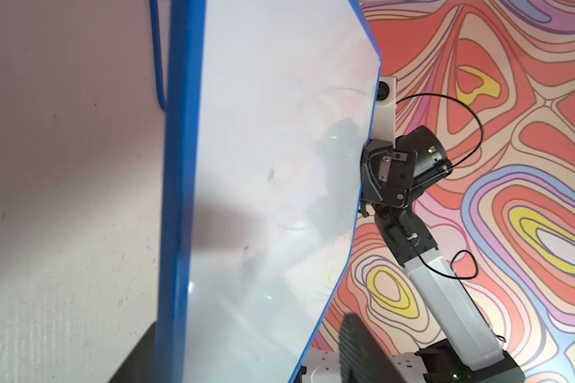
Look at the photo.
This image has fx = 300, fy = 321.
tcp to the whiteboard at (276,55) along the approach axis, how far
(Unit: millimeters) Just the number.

35

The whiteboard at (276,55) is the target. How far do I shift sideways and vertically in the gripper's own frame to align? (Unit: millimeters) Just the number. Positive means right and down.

[10, -75]

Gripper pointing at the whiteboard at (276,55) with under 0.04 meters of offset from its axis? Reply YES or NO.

NO

